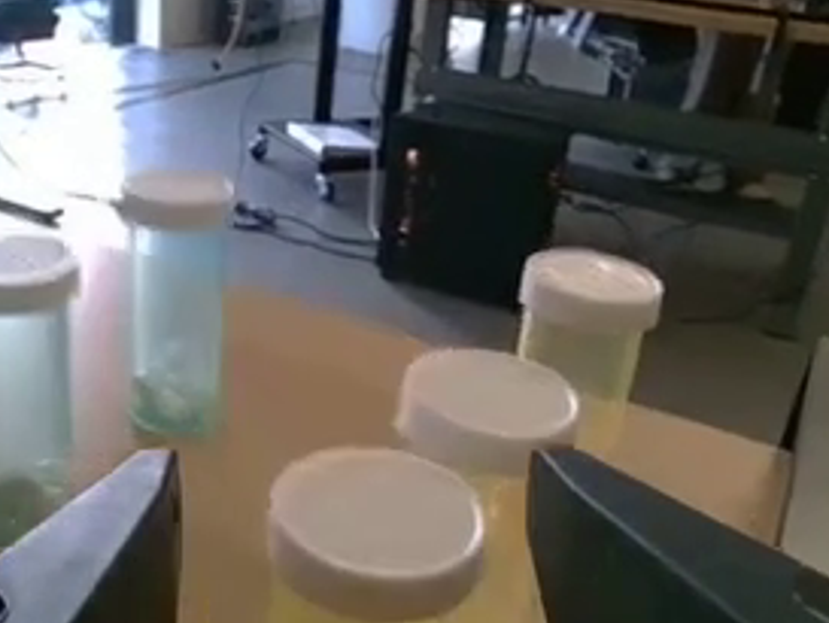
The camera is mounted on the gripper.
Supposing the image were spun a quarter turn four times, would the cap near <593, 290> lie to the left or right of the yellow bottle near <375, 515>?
right
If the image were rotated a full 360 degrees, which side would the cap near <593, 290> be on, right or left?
right
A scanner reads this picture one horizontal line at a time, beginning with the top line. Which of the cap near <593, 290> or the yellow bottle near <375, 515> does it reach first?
the cap
